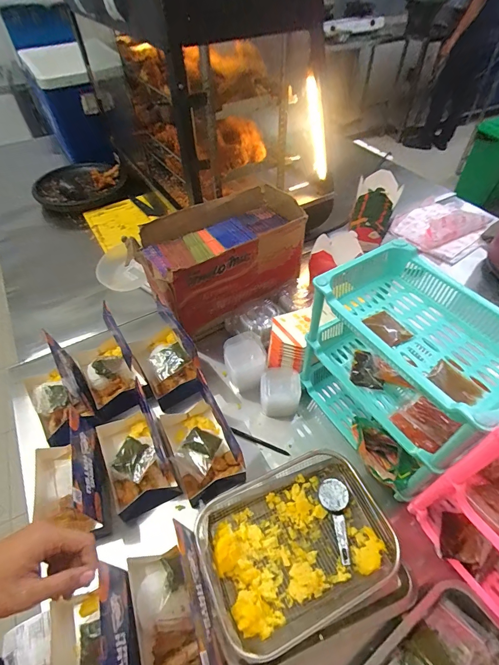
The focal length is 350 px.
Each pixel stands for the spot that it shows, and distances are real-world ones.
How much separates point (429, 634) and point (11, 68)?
237.8 centimetres

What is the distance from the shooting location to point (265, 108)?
2.877 feet

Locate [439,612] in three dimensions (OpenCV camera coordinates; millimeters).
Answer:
(291, 430, 530)

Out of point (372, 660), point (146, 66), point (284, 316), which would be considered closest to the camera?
point (372, 660)

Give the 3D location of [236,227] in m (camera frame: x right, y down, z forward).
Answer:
(-0.036, -0.279, 0.917)

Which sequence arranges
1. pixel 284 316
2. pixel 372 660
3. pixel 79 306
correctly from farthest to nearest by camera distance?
pixel 79 306 → pixel 284 316 → pixel 372 660

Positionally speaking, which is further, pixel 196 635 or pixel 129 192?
pixel 129 192

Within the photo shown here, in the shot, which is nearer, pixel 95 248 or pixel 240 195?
pixel 240 195

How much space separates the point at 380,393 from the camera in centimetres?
61.9

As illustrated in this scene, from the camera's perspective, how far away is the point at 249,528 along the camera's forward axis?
0.593 m

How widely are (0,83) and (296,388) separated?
215.6 cm

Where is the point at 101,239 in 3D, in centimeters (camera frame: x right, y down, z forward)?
(-51.2, -32.2, 119.6)

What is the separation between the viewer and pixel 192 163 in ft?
3.170

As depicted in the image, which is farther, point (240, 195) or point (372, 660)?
point (240, 195)

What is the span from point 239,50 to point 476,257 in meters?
0.930

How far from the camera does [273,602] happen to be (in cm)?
52.6

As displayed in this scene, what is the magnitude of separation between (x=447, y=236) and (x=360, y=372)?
2.444 ft

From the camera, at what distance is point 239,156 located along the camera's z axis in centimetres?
93.7

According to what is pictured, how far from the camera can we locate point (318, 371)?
0.780 metres

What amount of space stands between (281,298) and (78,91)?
110.3cm

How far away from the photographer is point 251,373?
29.73 inches

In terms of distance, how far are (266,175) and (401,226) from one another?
52.5 cm

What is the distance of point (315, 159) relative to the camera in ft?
3.292
